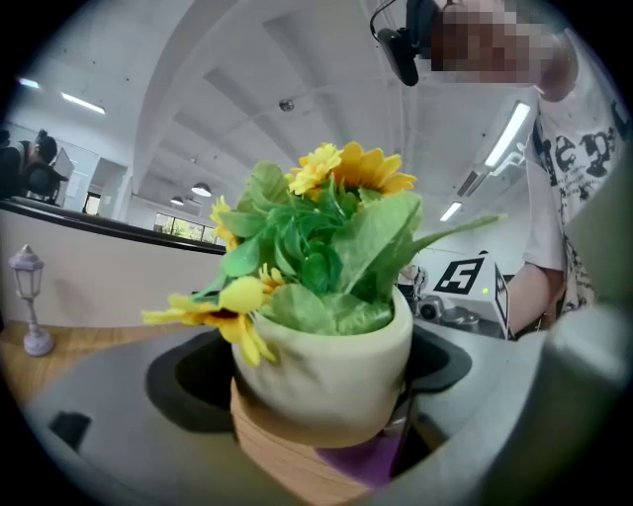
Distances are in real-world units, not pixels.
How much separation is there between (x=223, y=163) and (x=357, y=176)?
16.641 feet

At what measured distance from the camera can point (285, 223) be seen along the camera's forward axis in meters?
0.089

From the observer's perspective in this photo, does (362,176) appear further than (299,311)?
Yes

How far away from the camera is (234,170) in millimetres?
3915

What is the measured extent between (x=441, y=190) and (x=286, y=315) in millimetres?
4948

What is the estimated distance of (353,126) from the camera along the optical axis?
7.818ft

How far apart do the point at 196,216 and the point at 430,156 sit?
26.503 ft

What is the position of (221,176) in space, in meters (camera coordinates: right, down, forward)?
(-3.143, -2.441, 4.062)

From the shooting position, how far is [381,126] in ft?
6.956

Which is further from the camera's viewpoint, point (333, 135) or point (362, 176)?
point (333, 135)

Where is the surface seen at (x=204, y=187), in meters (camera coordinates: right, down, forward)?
(-2.724, -1.539, 2.916)

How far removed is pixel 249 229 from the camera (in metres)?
0.086

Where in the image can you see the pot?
[325,366]

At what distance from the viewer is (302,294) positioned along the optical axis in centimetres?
7.8

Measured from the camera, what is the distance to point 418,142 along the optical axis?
209.7cm

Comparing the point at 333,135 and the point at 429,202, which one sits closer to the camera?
the point at 333,135

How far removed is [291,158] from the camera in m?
3.683

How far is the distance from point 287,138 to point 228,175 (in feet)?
7.934
